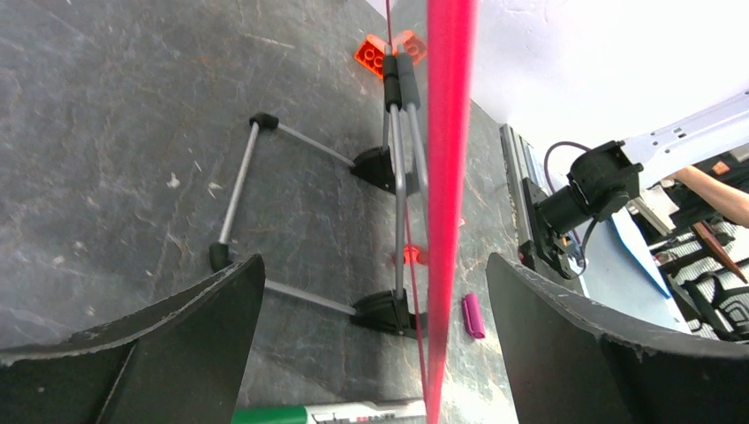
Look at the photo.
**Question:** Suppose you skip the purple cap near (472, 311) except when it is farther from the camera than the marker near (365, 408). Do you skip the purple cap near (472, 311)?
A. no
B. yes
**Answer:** A

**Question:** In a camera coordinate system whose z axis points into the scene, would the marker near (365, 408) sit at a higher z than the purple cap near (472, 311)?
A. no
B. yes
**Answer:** A

